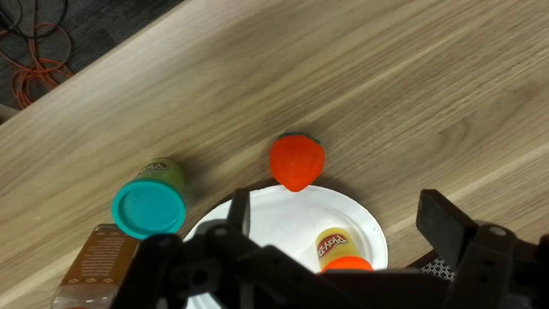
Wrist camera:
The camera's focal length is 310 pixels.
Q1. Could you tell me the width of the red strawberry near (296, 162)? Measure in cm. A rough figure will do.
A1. That'd be about 5 cm.

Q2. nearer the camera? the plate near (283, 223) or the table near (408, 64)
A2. Should be the table.

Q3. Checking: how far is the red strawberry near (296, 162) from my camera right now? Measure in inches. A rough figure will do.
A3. 10 in.

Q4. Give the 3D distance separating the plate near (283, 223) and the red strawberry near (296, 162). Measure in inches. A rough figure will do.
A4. My estimate is 4 in.

